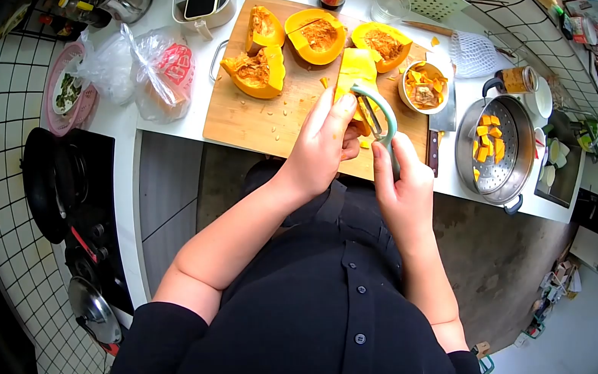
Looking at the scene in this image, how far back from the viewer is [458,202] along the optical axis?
127.7 cm

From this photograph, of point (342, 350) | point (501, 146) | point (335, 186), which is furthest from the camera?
point (501, 146)

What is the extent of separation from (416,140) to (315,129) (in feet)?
1.34

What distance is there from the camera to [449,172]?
1.813 ft

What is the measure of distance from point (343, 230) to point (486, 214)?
160.2 centimetres

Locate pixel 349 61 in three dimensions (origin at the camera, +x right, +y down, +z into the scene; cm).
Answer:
(4.7, -12.0, 19.8)

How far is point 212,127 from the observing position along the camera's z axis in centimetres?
48.7

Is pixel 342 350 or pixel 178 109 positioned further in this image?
pixel 178 109

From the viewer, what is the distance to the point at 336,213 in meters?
0.37

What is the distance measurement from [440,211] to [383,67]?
4.055 ft

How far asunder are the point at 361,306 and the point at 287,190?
0.13 metres

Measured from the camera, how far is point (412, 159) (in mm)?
209

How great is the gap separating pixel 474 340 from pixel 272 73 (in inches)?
120.65

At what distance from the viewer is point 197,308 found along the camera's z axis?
0.22 m

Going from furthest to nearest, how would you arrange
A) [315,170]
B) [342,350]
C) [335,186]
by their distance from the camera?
[335,186] > [315,170] > [342,350]

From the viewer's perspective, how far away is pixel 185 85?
0.43 m

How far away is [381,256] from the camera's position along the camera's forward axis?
0.32m

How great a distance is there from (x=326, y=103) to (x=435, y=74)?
15.01 inches

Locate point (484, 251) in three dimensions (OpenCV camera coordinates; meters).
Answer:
(1.459, 0.540, 1.378)

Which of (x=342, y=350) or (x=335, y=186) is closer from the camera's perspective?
(x=342, y=350)

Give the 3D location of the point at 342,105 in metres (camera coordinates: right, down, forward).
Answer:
(0.038, -0.071, 0.194)

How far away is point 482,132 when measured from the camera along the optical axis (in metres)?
0.49
